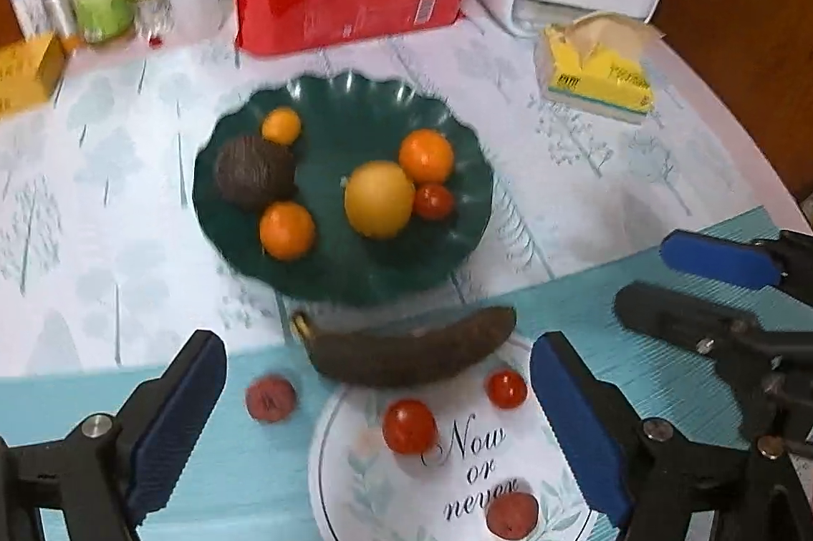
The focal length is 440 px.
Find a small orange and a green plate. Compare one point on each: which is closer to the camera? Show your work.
Small orange: pixel (286, 224), depth: about 29.6 cm
Green plate: pixel (357, 121), depth: about 40.3 cm
Depths: 29.6 < 40.3
Answer: small orange
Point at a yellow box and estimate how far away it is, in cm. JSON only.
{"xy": [18, 76], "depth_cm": 37.1}
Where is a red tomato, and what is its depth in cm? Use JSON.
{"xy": [409, 424], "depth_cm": 23.7}
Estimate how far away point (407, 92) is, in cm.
40.9
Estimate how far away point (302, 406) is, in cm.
26.3
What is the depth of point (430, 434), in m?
0.238
